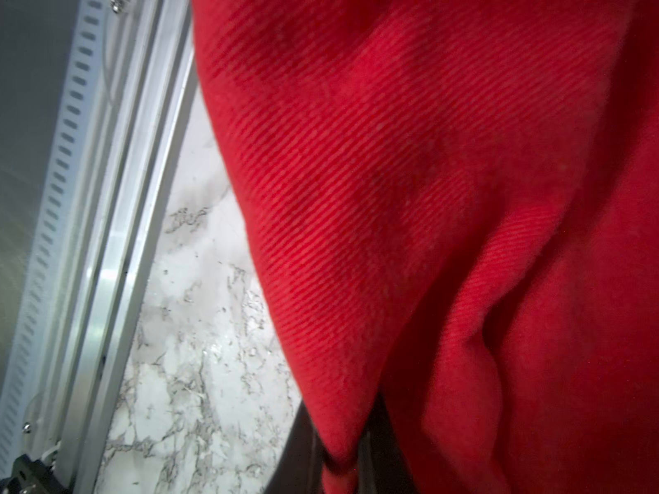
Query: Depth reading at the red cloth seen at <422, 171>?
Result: The depth is 6.0 centimetres.
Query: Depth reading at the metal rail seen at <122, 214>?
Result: The depth is 21.2 centimetres.
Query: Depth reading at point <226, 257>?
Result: The depth is 18.3 centimetres.
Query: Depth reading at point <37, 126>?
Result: The depth is 24.0 centimetres.
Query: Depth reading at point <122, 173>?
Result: The depth is 21.0 centimetres.
